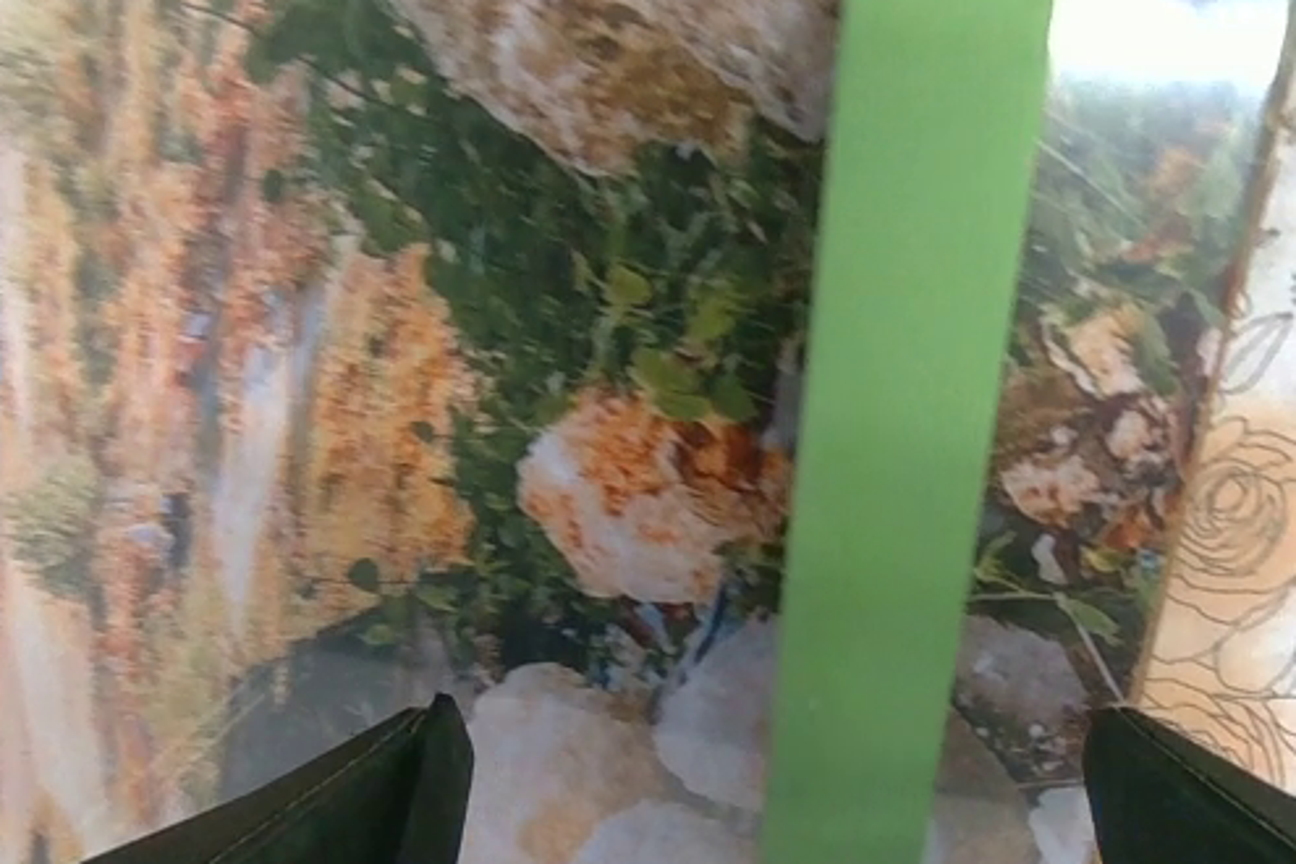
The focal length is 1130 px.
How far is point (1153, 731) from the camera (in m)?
0.130
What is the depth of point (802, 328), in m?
0.142
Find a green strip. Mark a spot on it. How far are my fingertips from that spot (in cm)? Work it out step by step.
Where the fingertips would meet: pixel (777, 722), depth ~ 14.9 cm
Green strip: pixel (896, 464), depth ~ 12.7 cm
Forward = object depth - fingertip depth = 12.7 - 14.9 = -2.2 cm
Right of the fingertips ~ 1.4 cm
Down from the fingertips ~ -3.2 cm
Distance = sqrt(forward**2 + right**2 + down**2) = sqrt((-2.2)**2 + 1.4**2 + (-3.2)**2) = 4.1 cm
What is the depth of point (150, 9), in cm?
13.3
